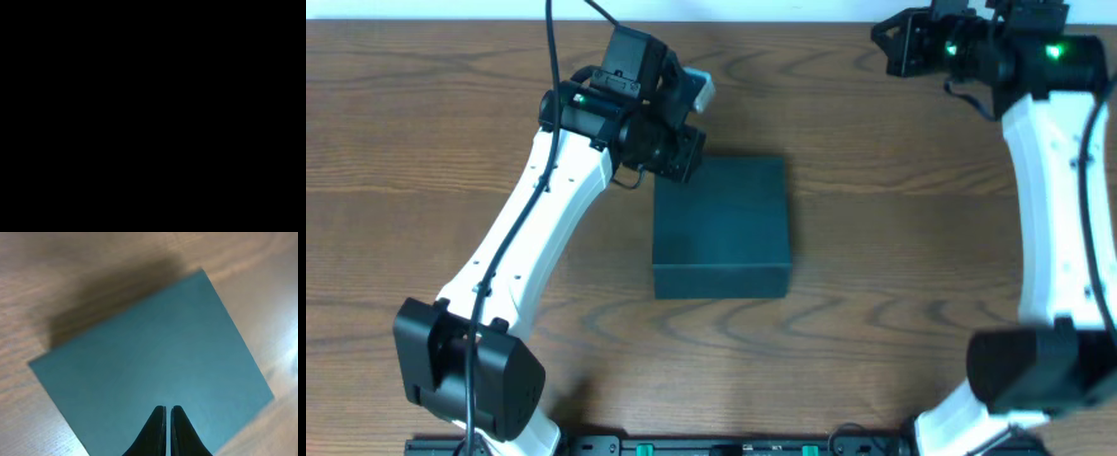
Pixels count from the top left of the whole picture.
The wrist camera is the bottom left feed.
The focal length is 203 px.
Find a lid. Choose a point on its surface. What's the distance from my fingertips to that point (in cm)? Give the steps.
Where the fingertips would meet: pixel (165, 415), depth ~ 9.5 cm
Lid: pixel (148, 357), depth ~ 20.5 cm
Ahead = object depth - fingertip depth = 20.5 - 9.5 = 11.0 cm
Right of the fingertips ~ -1.9 cm
Down from the fingertips ~ -2.1 cm
Distance = sqrt(ahead**2 + right**2 + down**2) = sqrt(11.0**2 + (-1.9)**2 + (-2.1)**2) = 11.4 cm
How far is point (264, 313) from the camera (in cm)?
36.1
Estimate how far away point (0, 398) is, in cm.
23.6
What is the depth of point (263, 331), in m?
0.36
